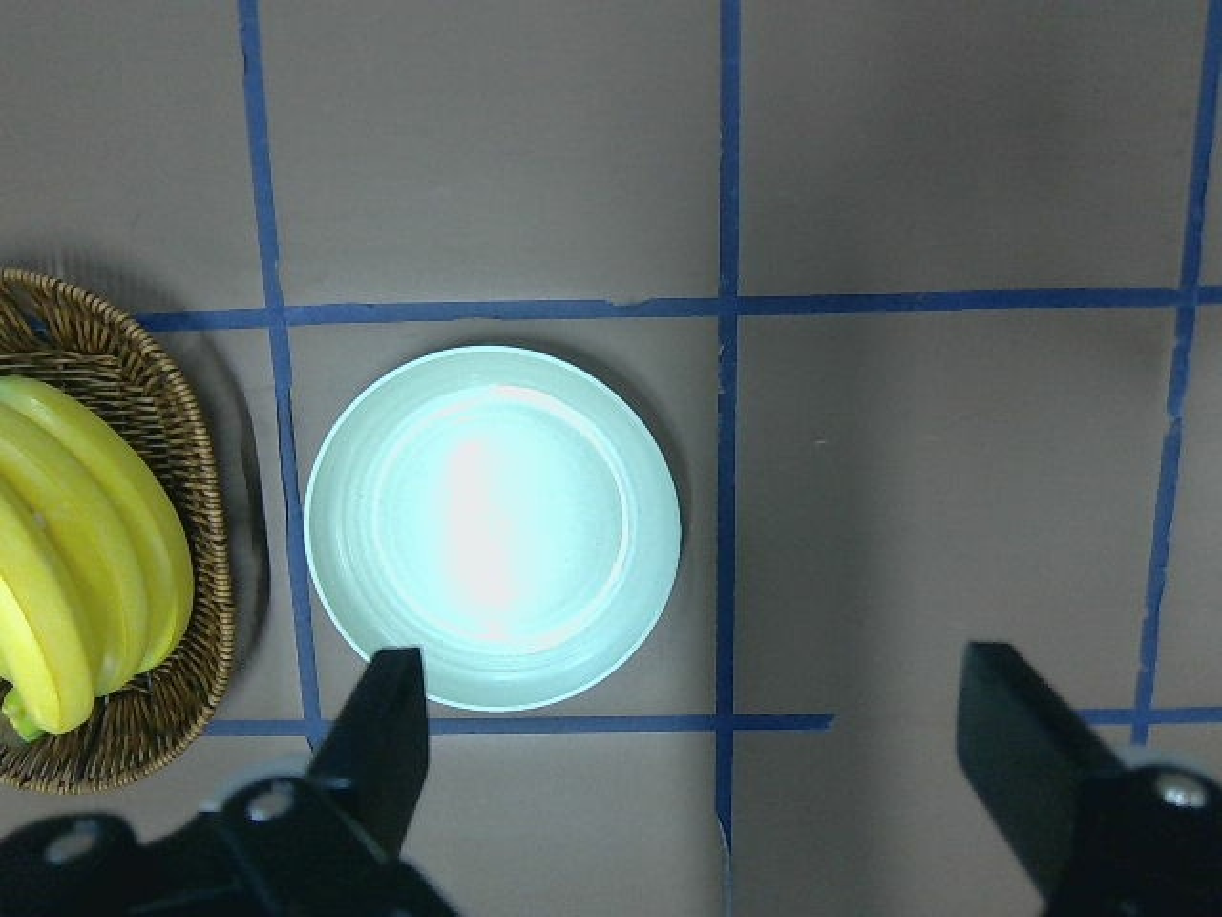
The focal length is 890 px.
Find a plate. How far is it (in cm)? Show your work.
Pixel: (493, 505)
Edge pixels: (334, 428), (653, 623)
Size in the image = √((653 − 334)² + (623 − 428)²) = 374 px
Physical size ≈ 19.6 cm
Depth = focal length × physical size ÷ size in the image = 890 × 19.6 ÷ 374 = 46.6 cm
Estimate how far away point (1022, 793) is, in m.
0.122
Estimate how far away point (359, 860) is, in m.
0.085
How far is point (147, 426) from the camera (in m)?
0.470
